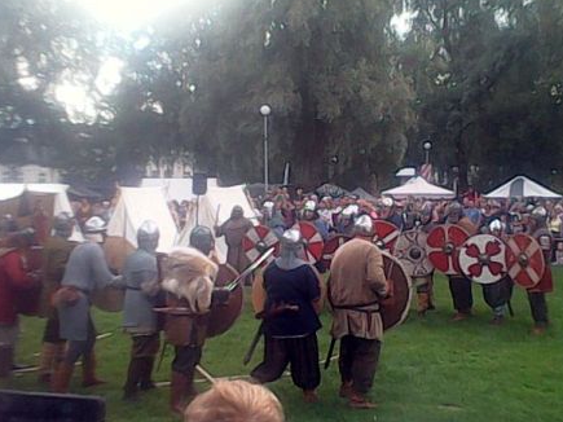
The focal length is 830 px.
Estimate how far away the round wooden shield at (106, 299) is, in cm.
790.6
